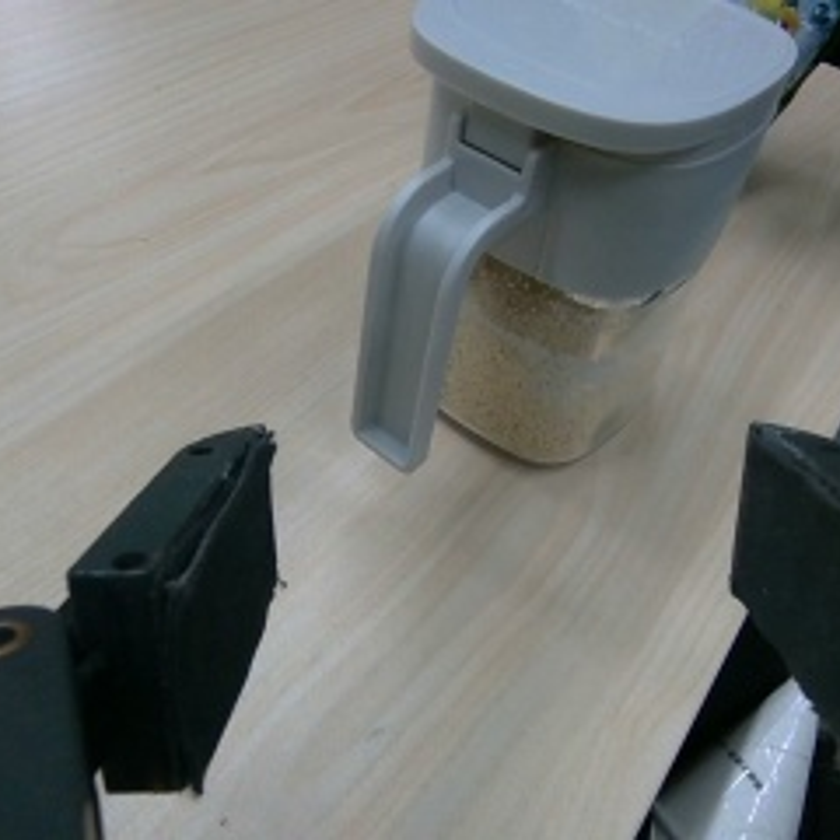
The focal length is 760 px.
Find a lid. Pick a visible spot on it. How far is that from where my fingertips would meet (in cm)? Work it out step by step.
Where the fingertips would meet: pixel (512, 471), depth ≈ 11.4 cm
Lid: pixel (635, 78), depth ≈ 15.3 cm
Ahead = object depth - fingertip depth = 15.3 - 11.4 = 3.9 cm
Right of the fingertips ≈ 2.8 cm
Down from the fingertips ≈ -7.6 cm
Straight-line distance = √(ahead² + right² + down²) = √(3.9² + 2.8² + (-7.6)²) = 9.0 cm
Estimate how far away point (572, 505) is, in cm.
22.3
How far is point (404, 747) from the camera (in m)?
0.17
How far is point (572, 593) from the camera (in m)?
0.20
